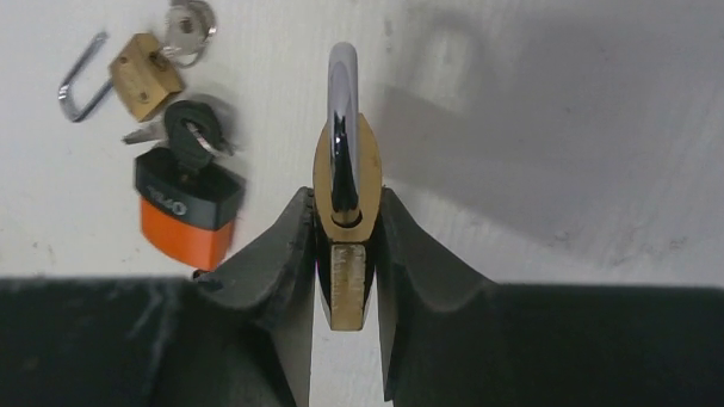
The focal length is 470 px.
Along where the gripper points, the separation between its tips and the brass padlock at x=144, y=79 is 61 millimeters.
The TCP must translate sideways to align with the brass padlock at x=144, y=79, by 85 millimeters to the left.
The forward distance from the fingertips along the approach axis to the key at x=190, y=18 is 72 millimeters.
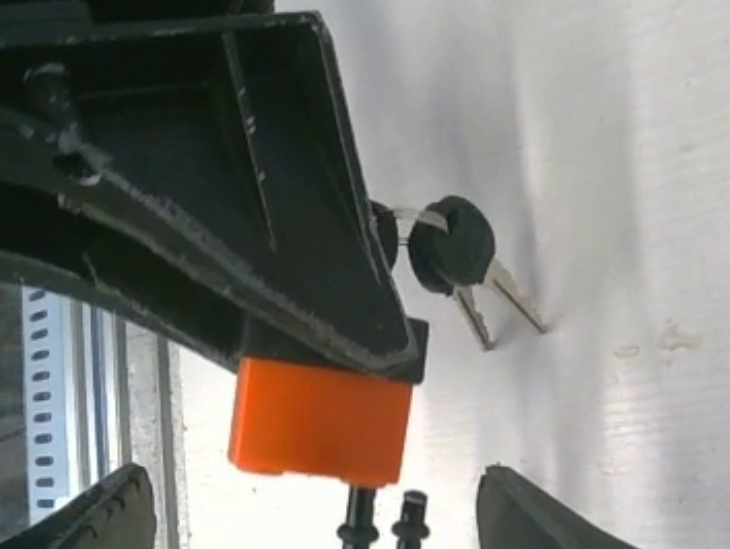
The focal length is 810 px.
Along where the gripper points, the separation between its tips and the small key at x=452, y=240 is 79 millimeters.
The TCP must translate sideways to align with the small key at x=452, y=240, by 34 millimeters to the right.
